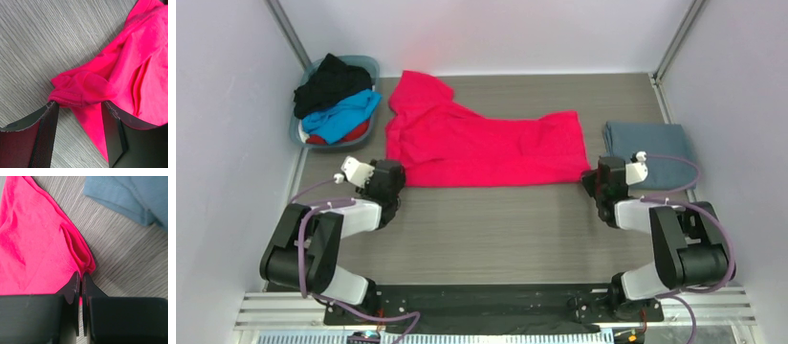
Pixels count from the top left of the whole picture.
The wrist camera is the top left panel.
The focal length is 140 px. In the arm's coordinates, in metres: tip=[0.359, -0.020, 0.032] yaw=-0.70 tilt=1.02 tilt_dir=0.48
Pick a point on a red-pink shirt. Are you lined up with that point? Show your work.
Red-pink shirt: pixel (154, 63)
Where the gripper would land if it went straight down: (81, 101)
Gap right in the picture ≈ 0.129 m
Gap up in the picture ≈ 0.053 m
Picture right, in the arm's axes = (cos(yaw), sin(yaw)) = (cos(-0.70), sin(-0.70)) = (0.765, -0.644)
Picture up, in the arm's axes = (-sin(yaw), cos(yaw)) = (0.644, 0.765)
Move = gap right × picture right + gap up × picture up = 0.129 × (0.765, -0.644) + 0.053 × (0.644, 0.765) = (0.133, -0.043) m
Goal = tip + move = (0.359, -0.020) + (0.133, -0.043) = (0.492, -0.063) m
Distance to move = √(0.133² + (-0.043)²) = 0.140 m
Lined up (within 0.02 m)? 0.140 ≥ 0.02, so no
